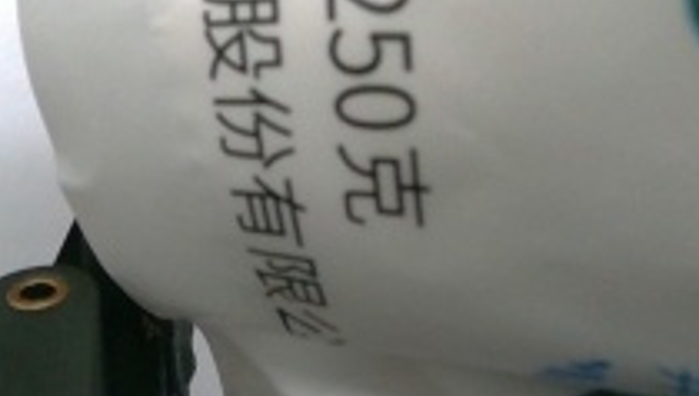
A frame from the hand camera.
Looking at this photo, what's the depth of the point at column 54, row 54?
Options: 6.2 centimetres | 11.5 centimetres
6.2 centimetres
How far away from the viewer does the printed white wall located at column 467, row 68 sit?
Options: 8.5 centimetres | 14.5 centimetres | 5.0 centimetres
5.0 centimetres
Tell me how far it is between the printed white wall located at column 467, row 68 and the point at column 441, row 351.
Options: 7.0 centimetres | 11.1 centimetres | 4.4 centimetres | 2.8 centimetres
2.8 centimetres
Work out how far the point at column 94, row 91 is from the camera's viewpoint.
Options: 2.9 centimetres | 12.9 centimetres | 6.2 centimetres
6.2 centimetres
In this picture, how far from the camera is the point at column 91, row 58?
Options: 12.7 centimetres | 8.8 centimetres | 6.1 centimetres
6.1 centimetres
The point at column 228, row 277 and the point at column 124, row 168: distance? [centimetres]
1.4 centimetres
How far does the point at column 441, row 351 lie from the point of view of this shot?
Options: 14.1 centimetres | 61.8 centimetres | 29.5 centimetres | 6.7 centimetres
6.7 centimetres
